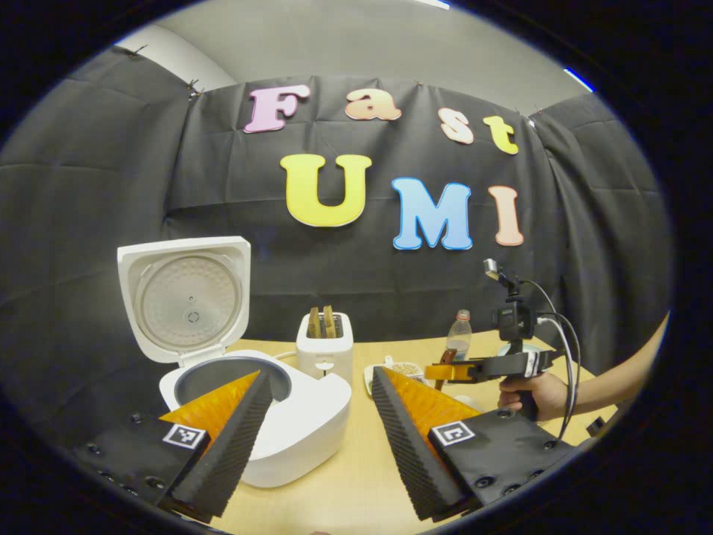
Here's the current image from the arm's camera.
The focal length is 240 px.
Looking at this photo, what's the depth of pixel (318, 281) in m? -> roughly 0.896 meters
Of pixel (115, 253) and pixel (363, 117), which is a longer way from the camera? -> pixel (363, 117)
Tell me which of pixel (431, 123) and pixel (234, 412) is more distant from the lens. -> pixel (431, 123)
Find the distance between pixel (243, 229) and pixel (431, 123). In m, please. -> roughly 1.002 meters
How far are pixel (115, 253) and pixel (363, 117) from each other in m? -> roughly 1.174 meters
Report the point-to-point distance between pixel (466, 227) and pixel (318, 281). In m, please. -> roughly 0.676 meters
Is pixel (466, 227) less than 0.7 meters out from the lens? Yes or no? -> no
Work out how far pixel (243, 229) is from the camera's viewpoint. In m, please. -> roughly 0.827 meters
